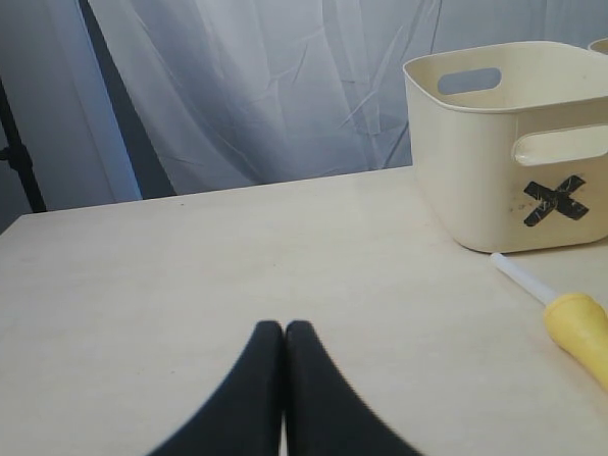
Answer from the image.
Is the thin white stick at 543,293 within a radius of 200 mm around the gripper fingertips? No.
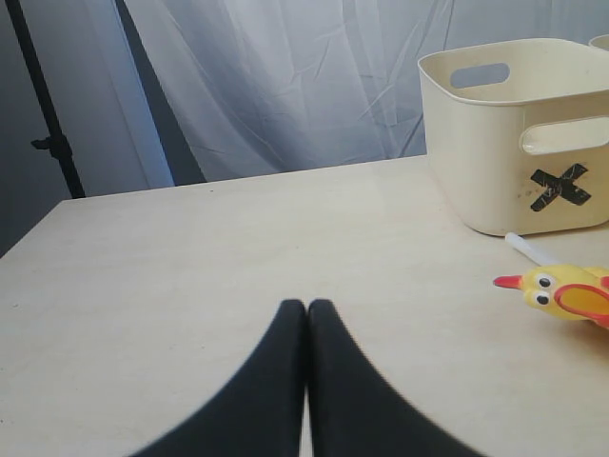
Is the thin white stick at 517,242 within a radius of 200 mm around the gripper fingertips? No.
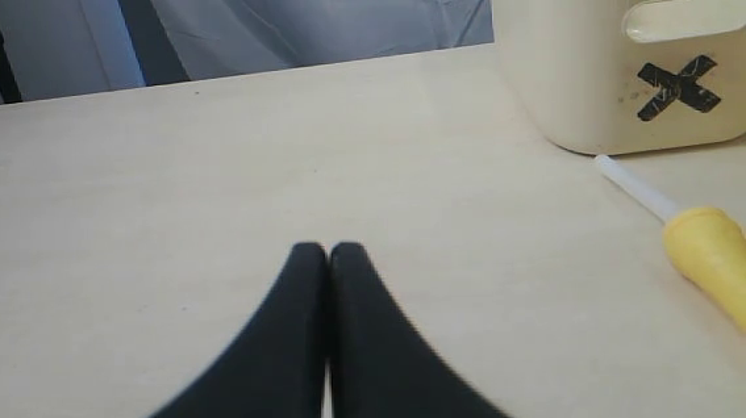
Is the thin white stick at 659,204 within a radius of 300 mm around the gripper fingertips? No.
